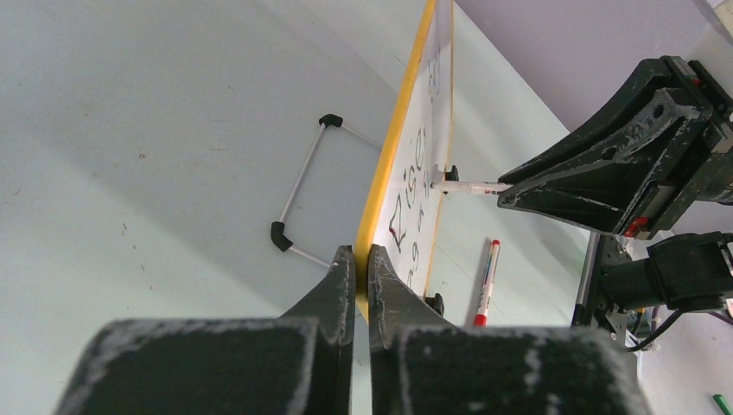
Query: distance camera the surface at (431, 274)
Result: around 0.382 meters
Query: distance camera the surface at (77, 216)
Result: around 0.244 meters
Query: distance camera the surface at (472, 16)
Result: around 0.673 meters
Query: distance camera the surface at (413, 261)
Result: around 0.254 meters
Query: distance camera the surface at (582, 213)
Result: around 0.261 meters
